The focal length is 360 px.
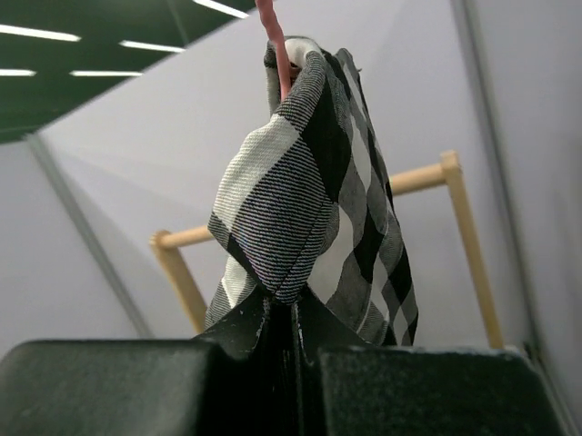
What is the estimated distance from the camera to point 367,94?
77.7 cm

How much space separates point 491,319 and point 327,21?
644 millimetres

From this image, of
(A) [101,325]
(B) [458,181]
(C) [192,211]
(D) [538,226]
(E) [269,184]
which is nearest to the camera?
(E) [269,184]

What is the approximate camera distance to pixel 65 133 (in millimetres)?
1055

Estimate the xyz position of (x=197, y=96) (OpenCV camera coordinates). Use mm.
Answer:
(-231, -308, 879)

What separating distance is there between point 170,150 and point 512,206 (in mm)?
845

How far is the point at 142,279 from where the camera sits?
121.1 centimetres

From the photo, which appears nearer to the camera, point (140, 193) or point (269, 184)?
point (269, 184)

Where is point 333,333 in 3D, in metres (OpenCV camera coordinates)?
(0.009, 0.025, 0.079)

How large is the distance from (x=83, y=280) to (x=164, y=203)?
0.397 m

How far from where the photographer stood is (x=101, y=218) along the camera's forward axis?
115.5 centimetres

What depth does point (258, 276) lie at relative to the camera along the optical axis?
106mm

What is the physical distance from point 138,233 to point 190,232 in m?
0.591

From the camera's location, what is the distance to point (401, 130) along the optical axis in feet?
2.573

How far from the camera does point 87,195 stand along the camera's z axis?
3.709 feet

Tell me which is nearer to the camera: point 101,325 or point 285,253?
point 285,253

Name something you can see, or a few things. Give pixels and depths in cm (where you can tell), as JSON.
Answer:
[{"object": "shirt", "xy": [291, 200], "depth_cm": 10.6}, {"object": "pink hanger", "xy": [273, 36]}]

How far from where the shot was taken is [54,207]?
1.117 meters
